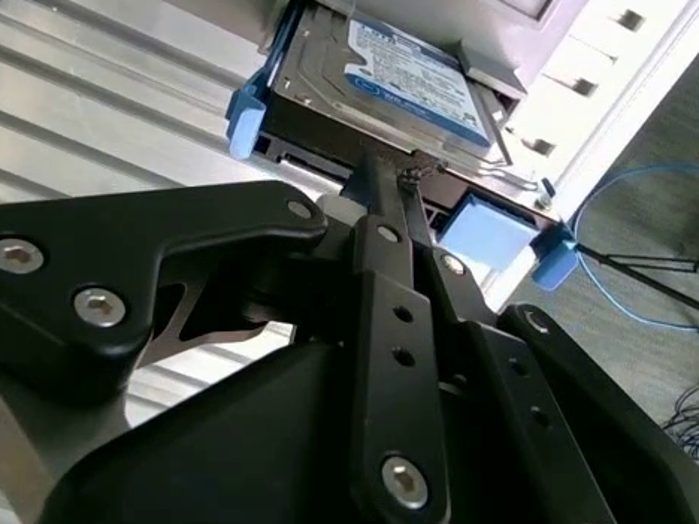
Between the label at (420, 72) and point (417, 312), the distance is 172mm.
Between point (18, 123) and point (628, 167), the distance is 1186mm.
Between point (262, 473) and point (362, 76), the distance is 167mm.
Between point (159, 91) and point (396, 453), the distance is 306mm.
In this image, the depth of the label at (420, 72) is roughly 243mm.
